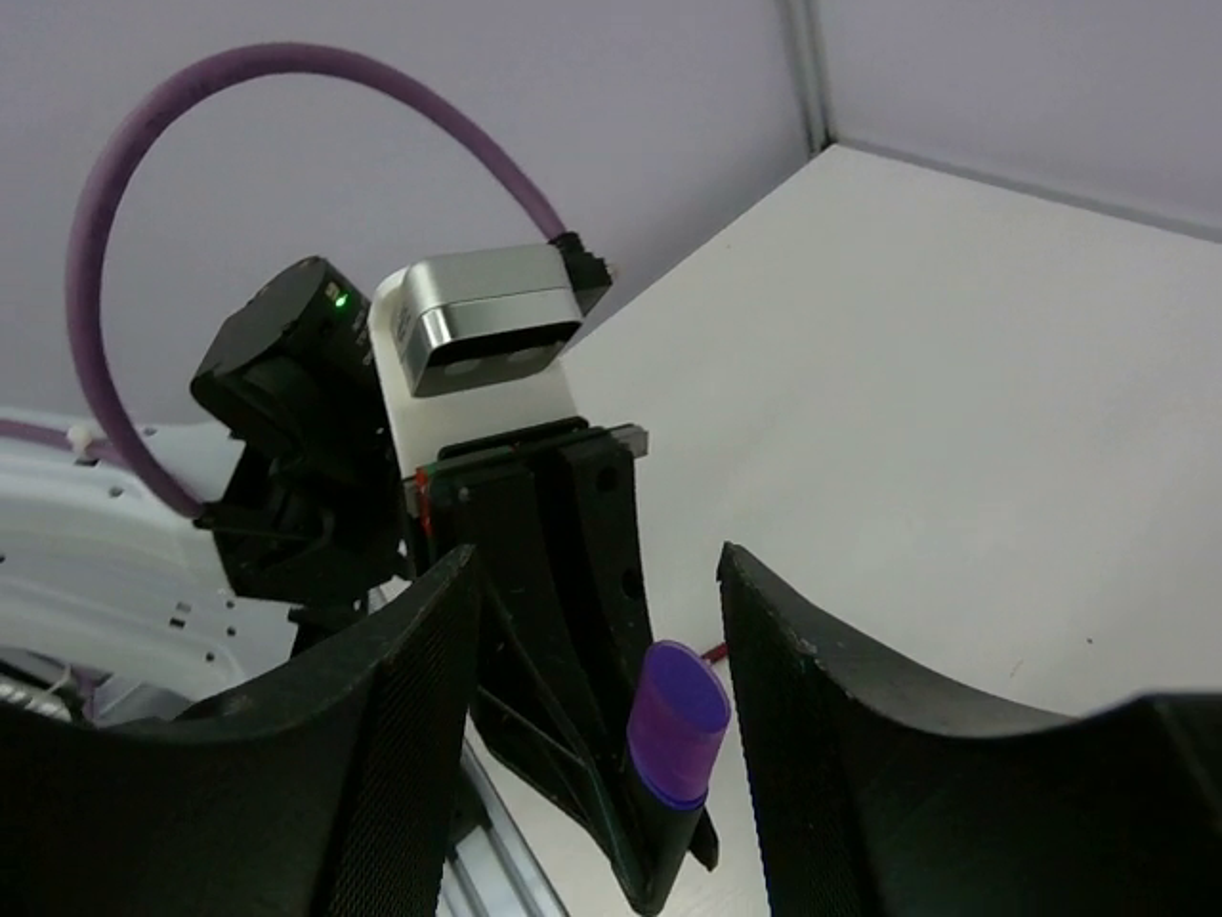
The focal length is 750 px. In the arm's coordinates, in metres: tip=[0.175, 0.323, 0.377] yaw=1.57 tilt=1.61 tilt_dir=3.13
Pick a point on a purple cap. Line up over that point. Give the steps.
Purple cap: at (680, 707)
Going straight down, the gripper lands at: (655, 653)
Error right in the image ≈ 0.004 m
Error up in the image ≈ -0.012 m
Image right, in the arm's axes = (cos(yaw), sin(yaw)) = (cos(1.57), sin(1.57)) = (0.001, 1.000)
Image up, in the arm's axes = (-sin(yaw), cos(yaw)) = (-1.000, 0.001)
Move = error right × image right + error up × image up = 0.004 × (0.001, 1.000) + (-0.012) × (-1.000, 0.001) = (0.012, 0.004) m
Target = tip + move = (0.175, 0.323) + (0.012, 0.004) = (0.187, 0.327) m
Distance to move = √(0.012² + 0.004²) = 0.013 m
Lined up already (within 0.02 m)? 0.013 < 0.02, so yes
